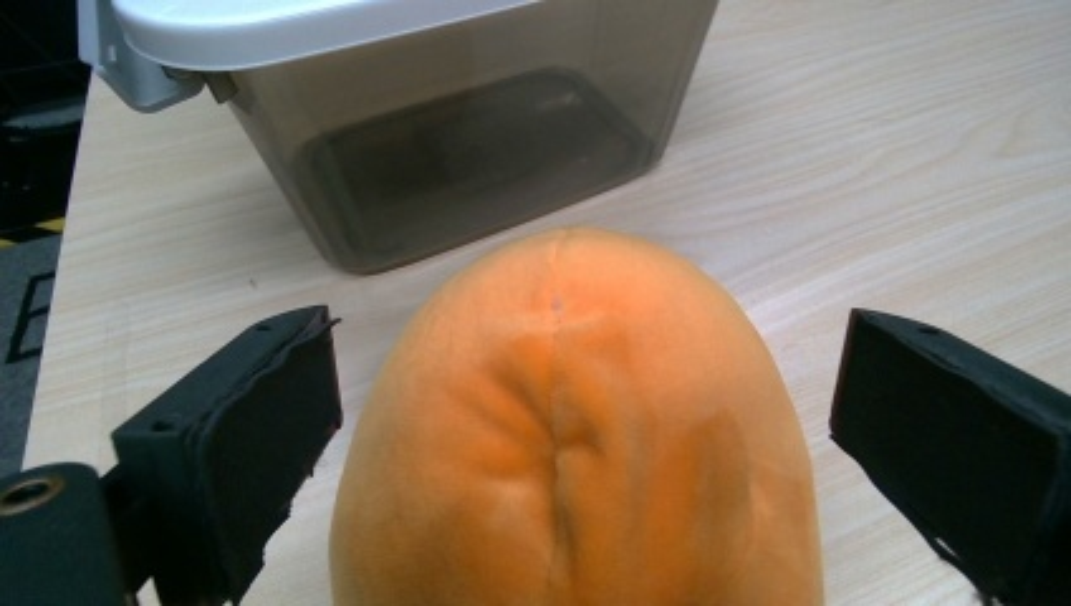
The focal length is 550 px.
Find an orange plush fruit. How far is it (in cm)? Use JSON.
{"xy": [574, 430], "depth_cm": 11.2}
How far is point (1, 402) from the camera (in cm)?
92.4
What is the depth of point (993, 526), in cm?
6.7
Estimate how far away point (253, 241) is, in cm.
28.0
